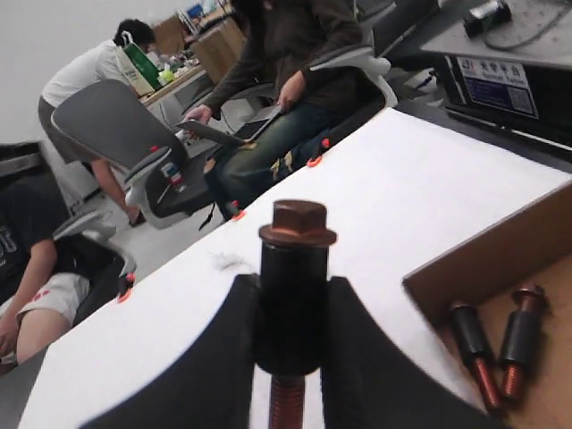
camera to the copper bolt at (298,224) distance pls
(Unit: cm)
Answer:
11
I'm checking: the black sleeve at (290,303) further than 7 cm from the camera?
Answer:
yes
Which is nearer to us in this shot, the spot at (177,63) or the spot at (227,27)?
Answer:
spot at (227,27)
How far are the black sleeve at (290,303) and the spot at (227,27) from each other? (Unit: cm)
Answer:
218
